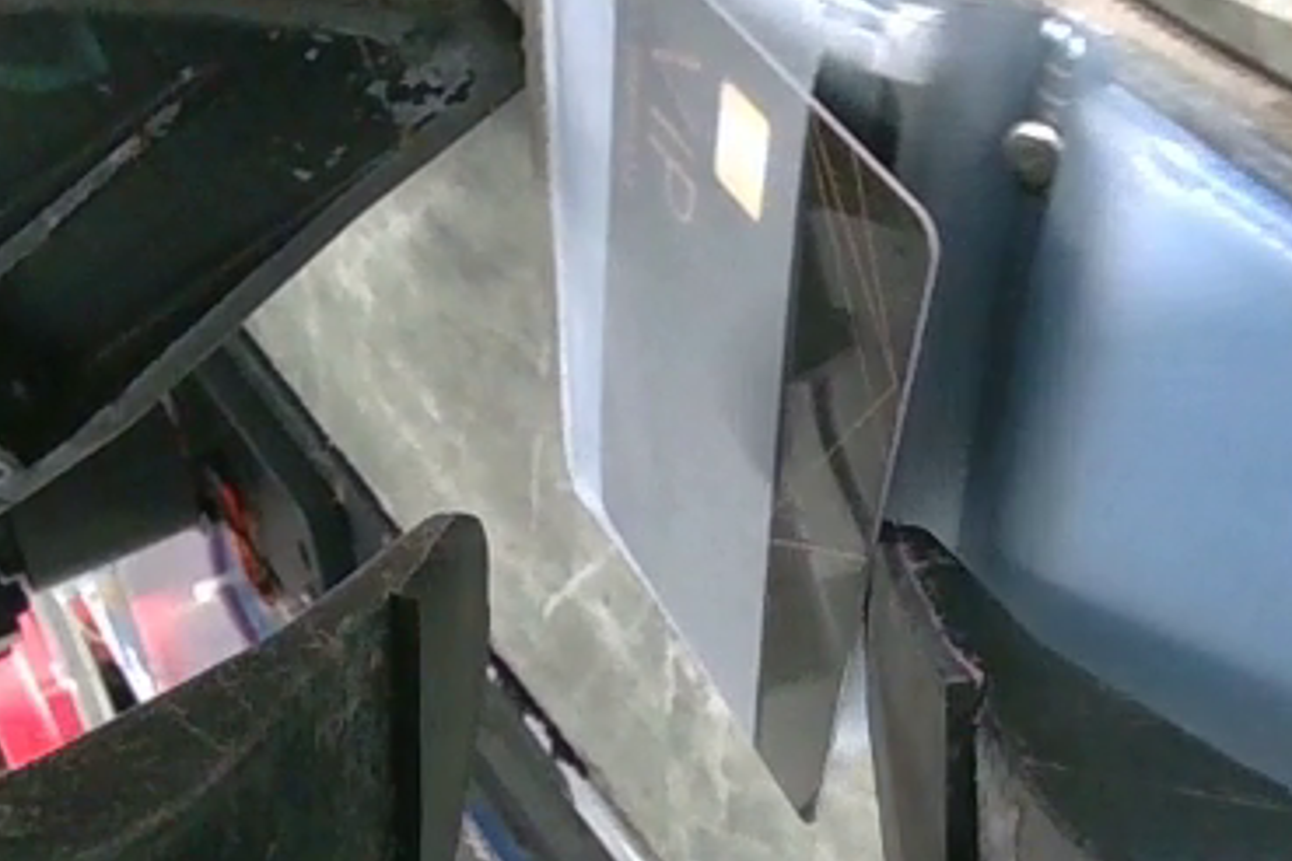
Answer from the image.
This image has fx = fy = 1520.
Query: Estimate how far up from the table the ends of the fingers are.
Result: 3.0 cm
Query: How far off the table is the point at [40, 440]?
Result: 7.3 cm
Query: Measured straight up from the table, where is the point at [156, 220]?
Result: 5.3 cm
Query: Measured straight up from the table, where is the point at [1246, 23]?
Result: 0.0 cm
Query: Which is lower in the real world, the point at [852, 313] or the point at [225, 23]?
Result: the point at [852, 313]
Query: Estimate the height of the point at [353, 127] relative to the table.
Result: 2.9 cm
